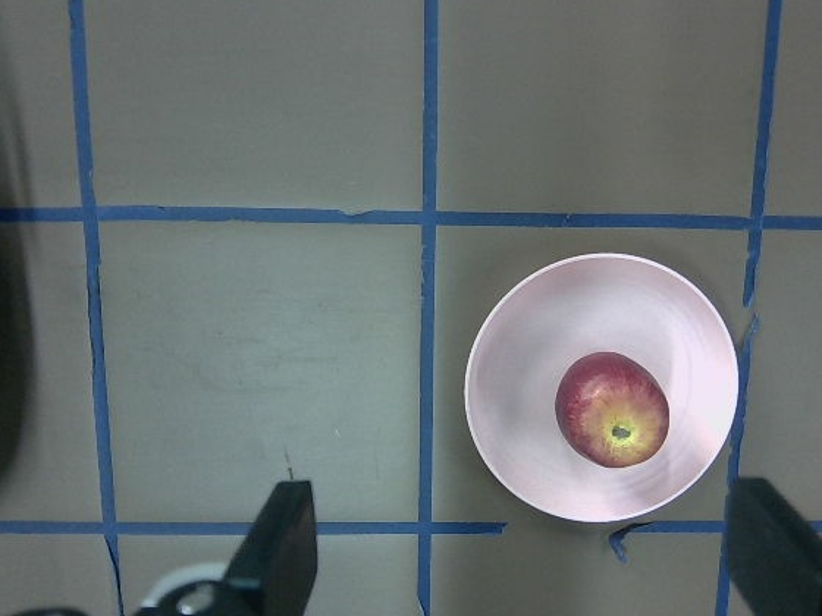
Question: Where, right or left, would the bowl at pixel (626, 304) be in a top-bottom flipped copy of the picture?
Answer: Right

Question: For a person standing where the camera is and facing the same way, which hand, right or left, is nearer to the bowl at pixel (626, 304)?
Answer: Right

